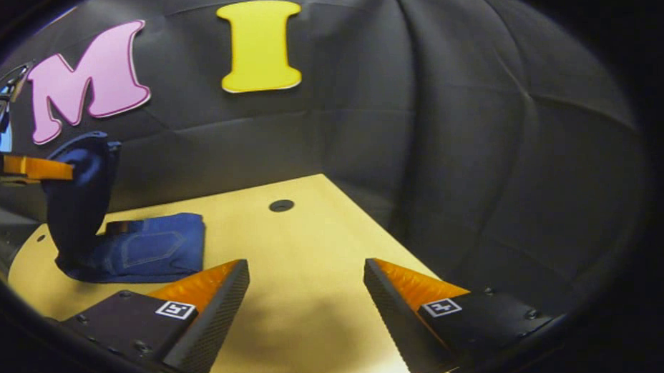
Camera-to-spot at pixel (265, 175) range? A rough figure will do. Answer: 50 cm
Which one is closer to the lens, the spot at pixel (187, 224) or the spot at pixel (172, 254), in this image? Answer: The spot at pixel (172, 254)
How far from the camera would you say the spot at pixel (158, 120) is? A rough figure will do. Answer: 31 cm
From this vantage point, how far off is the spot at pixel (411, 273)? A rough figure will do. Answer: 12 cm
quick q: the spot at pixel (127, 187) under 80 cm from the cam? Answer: Yep
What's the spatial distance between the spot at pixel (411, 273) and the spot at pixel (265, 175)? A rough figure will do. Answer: 45 cm
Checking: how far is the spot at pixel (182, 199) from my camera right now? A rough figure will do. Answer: 44 cm
